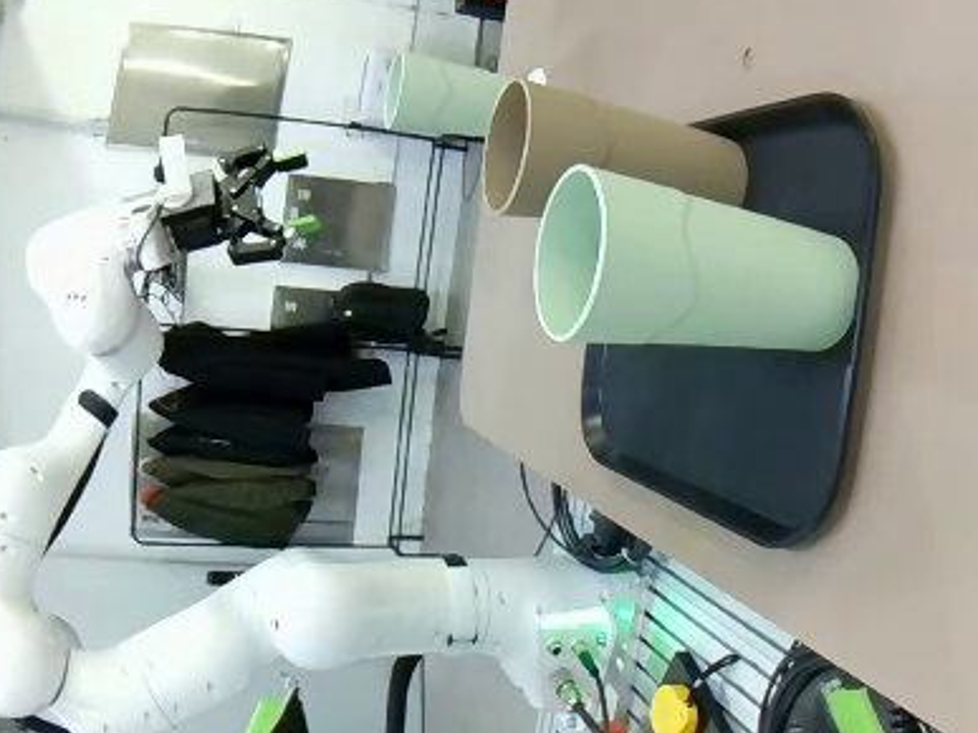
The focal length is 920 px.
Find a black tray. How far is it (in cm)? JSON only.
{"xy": [726, 430], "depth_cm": 59.3}
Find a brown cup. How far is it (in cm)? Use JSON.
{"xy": [547, 132], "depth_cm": 50.7}
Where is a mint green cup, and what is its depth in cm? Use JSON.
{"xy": [643, 264], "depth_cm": 40.9}
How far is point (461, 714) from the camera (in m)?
3.862
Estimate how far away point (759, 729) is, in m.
0.740
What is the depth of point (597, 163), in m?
0.525
